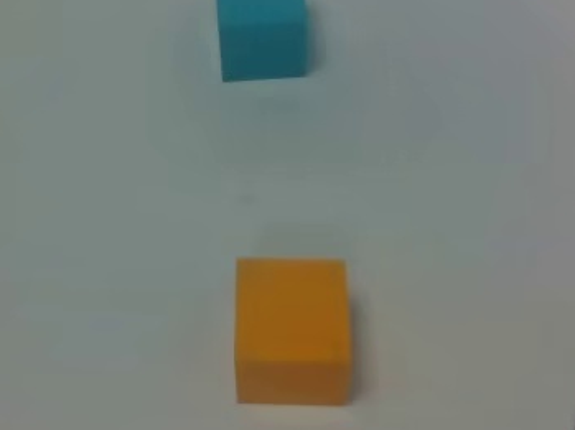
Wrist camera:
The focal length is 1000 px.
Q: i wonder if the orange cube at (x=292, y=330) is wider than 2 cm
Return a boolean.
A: True
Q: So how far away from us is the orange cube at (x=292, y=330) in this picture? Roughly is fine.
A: Around 35 cm.
